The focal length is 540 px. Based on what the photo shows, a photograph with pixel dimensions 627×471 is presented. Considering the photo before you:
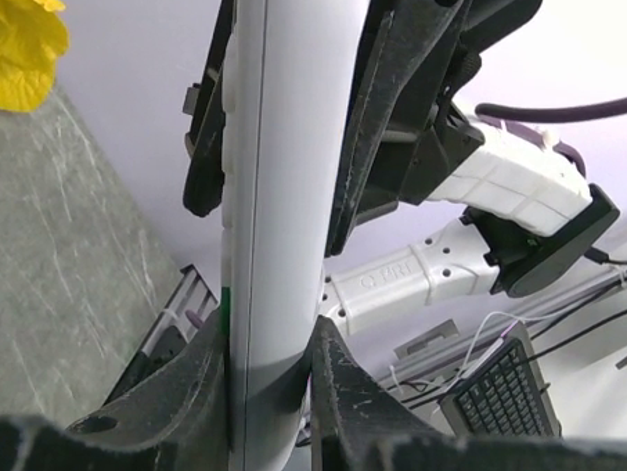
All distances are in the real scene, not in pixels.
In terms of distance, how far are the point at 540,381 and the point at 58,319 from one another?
677 millimetres

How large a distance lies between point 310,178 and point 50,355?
1.248ft

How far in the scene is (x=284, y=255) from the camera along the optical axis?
9.6 centimetres

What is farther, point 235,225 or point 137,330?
point 137,330

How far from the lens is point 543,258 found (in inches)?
18.51

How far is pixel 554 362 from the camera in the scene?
0.88 metres

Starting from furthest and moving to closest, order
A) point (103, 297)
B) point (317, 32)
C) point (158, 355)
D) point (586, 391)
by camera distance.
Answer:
point (586, 391), point (158, 355), point (103, 297), point (317, 32)

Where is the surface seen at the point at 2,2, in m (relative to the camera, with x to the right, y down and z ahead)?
(-0.260, -0.194, 0.451)

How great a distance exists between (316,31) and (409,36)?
7.5cm

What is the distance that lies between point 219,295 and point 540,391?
50.4 centimetres

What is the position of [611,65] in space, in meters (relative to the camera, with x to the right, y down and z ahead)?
(0.394, -0.224, 0.732)

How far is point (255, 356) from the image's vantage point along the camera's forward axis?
108 millimetres

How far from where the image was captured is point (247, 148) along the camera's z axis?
0.275 ft

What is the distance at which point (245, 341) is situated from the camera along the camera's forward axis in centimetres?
10.6

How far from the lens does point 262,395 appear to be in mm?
113

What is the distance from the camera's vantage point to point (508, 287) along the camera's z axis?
493 millimetres

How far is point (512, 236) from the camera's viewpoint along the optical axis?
1.610ft

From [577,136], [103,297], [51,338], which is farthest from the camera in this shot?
[577,136]

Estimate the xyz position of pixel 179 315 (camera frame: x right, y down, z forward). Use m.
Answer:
(-0.164, 0.098, 0.655)

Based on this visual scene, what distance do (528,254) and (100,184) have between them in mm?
478

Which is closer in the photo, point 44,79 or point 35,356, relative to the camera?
point 35,356

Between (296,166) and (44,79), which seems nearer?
(296,166)

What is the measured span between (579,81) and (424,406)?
483 mm
